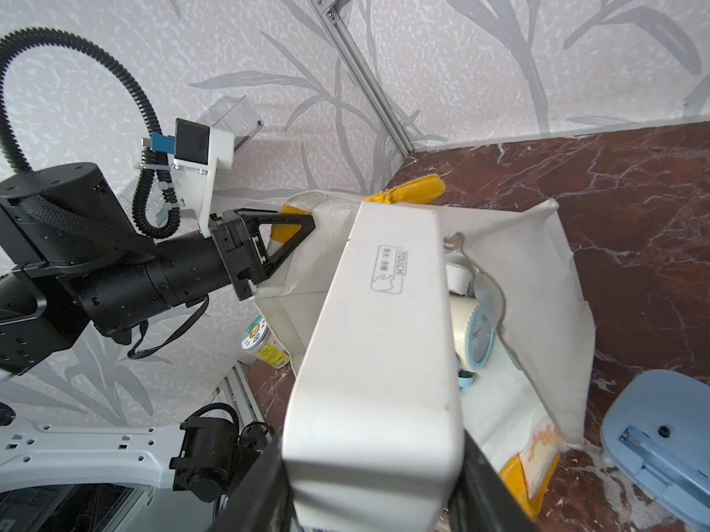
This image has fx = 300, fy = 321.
Let me know the depth of point column 245, row 150. Answer in centimetres. Number only.
69.2

Along the viewing direction, how far away is point column 381, row 502 (centimetres)? Number only.
7.8

When you look at this photo, can you tell me which of the two, point column 33, row 360 or point column 274, row 439, is positioned farther away from the camera that took it?
point column 33, row 360

What depth would a depth sensor at the camera report for point column 630, row 148 (centimetres)? Number only.
42.2

Report the depth value at point column 38, row 217. Answer in centimetres. Number only.
20.2

For this image, determine the depth of point column 663, row 472. Answer in centimetres. Number only.
21.5

